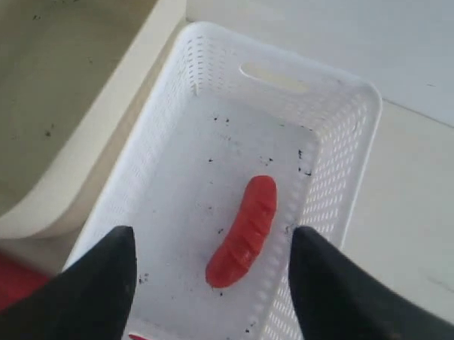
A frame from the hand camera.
Q: I'm aiming for the red sausage: left or right from here?
A: Right
Q: If we only count the gripper's forward direction, how far is the red sausage from the fingertips in centimetres?
A: 13.4 centimeters
Q: Vertically, in the gripper's view, how far is the red sausage from the jaws' center line in centimetres?
A: 9.9 centimeters down
